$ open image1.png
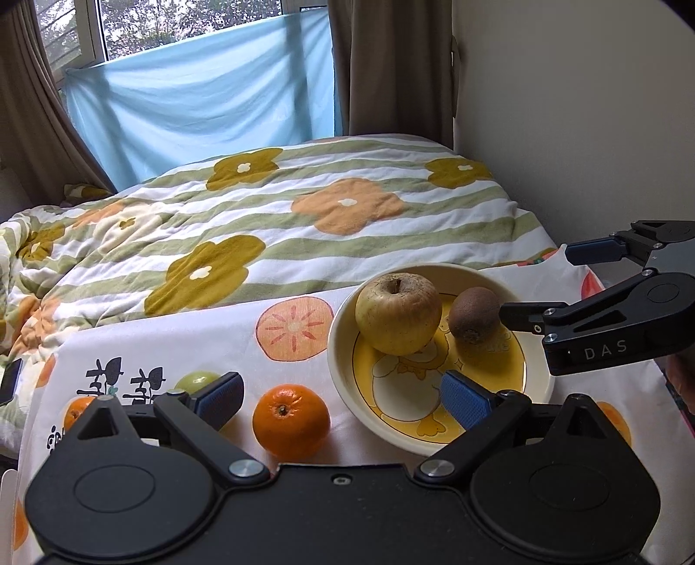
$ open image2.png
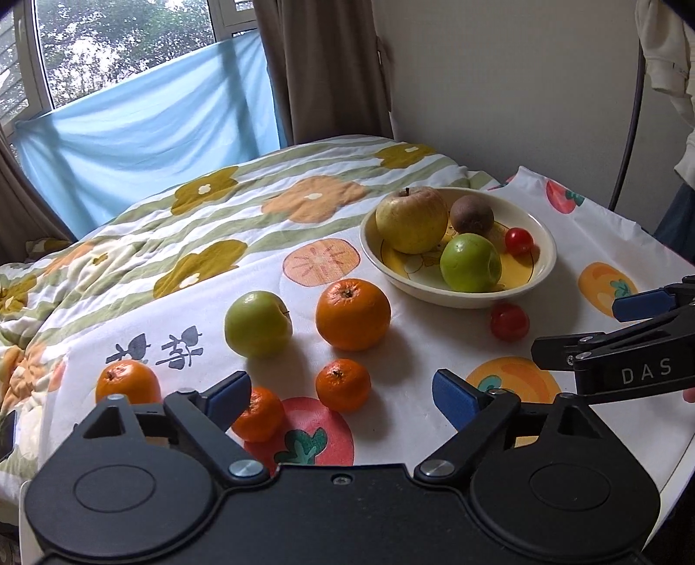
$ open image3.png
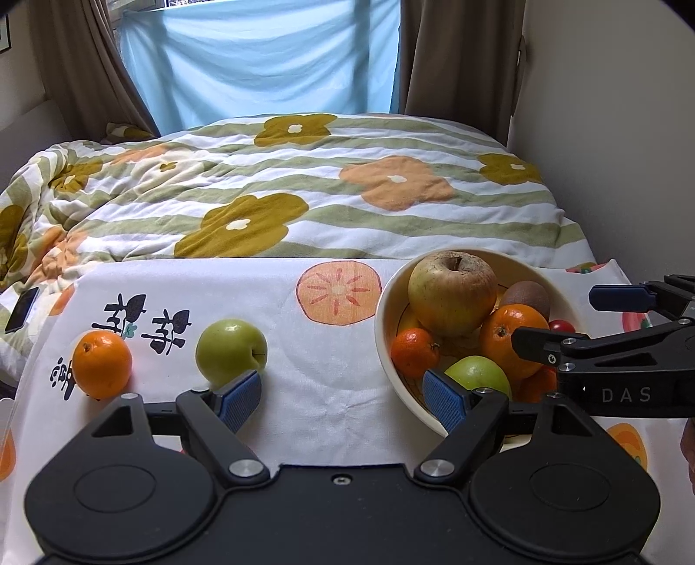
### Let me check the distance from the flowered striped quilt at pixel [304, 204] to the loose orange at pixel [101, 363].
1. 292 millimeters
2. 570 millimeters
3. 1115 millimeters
2

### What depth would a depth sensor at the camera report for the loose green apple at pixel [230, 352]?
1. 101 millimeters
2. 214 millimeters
2

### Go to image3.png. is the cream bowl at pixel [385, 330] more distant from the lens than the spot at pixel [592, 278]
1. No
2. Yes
1

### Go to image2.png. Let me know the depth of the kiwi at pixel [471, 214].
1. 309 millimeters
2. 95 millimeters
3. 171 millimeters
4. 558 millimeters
1

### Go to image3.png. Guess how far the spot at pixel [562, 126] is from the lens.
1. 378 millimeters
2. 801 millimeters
2

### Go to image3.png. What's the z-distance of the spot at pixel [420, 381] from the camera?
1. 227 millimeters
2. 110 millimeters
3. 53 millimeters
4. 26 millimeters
1

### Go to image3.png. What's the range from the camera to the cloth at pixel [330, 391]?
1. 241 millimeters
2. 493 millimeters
1

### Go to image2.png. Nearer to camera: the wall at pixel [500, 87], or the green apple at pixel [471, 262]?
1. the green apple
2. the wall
1

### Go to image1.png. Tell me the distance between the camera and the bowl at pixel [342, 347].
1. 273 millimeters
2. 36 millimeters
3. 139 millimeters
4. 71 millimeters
1

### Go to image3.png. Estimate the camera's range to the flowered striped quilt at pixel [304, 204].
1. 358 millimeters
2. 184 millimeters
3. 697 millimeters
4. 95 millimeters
3

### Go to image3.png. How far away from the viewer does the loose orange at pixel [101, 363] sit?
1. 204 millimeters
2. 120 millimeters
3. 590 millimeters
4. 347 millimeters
1

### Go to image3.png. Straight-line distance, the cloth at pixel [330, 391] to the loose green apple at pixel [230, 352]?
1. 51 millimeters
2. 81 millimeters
2

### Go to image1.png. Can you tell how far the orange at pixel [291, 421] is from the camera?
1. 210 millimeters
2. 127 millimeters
1

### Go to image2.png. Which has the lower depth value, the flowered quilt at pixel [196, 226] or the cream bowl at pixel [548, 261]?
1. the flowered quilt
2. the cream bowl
2

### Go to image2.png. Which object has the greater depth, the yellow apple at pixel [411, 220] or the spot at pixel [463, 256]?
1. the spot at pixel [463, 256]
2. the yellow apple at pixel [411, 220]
2

